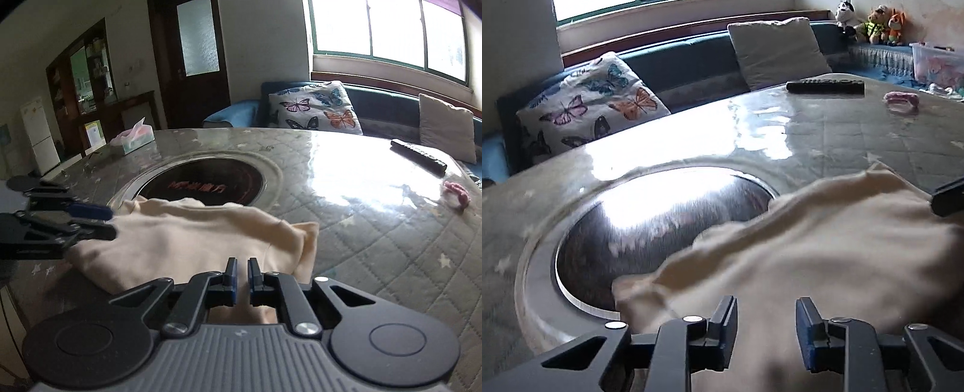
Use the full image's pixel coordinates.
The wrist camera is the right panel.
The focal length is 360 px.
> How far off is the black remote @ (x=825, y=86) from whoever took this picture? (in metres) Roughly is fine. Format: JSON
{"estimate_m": 0.69}
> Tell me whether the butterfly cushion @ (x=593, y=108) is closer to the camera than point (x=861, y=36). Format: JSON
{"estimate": true}
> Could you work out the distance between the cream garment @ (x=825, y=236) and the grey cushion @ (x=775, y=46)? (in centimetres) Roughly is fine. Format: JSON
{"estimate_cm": 205}
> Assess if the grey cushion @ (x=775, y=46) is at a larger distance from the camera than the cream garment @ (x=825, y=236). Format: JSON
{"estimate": true}
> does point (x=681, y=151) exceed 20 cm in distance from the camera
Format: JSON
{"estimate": true}
